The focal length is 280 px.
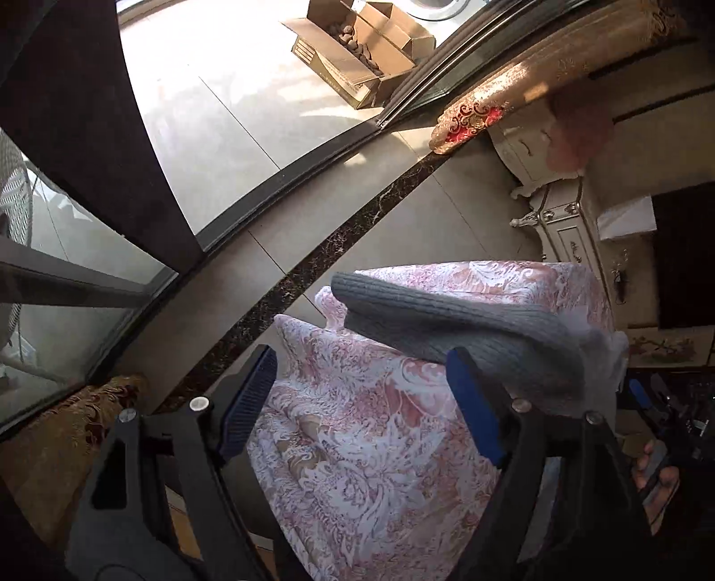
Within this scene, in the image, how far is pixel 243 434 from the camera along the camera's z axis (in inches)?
3.12

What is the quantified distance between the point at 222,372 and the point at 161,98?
1.031 meters

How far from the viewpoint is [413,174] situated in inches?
43.73

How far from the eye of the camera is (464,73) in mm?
1070

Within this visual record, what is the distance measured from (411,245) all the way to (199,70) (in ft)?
3.838

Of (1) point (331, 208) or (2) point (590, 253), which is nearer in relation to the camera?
(1) point (331, 208)

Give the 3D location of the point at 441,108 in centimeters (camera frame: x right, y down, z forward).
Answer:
(43.5, -93.1, 124.5)

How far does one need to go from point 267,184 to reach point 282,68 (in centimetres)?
61.2

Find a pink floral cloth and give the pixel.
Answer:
(367, 429)

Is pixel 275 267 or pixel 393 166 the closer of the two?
pixel 275 267

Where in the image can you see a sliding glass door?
(133, 286)

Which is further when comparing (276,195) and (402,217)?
(402,217)

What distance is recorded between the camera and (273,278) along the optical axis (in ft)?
2.717

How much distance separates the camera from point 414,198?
1096mm

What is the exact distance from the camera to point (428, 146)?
3.855 ft

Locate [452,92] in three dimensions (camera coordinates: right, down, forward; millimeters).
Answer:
(503, -1030, 1198)

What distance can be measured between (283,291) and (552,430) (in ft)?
2.735

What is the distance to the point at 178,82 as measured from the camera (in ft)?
2.264

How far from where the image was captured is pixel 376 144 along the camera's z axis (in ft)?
3.435
